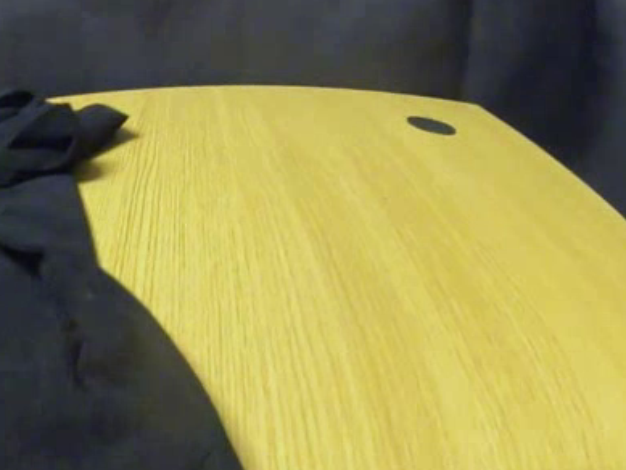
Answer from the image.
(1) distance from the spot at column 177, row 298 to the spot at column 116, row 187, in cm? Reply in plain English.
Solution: Measured in 3D, the distance from the spot at column 177, row 298 to the spot at column 116, row 187 is 15.1 centimeters.
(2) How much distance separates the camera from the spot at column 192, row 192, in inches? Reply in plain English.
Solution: The distance from the camera to the spot at column 192, row 192 is 14.0 inches.
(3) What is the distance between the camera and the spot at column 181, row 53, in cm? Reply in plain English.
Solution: The camera is separated from the spot at column 181, row 53 by 65.7 centimeters.
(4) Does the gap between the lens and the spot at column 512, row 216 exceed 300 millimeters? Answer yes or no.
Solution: yes
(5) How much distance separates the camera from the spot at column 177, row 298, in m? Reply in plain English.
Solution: Measured from the camera, the spot at column 177, row 298 is 0.245 meters away.
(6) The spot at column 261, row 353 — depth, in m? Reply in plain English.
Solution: Along the camera's viewing axis, the spot at column 261, row 353 is 0.217 meters out.
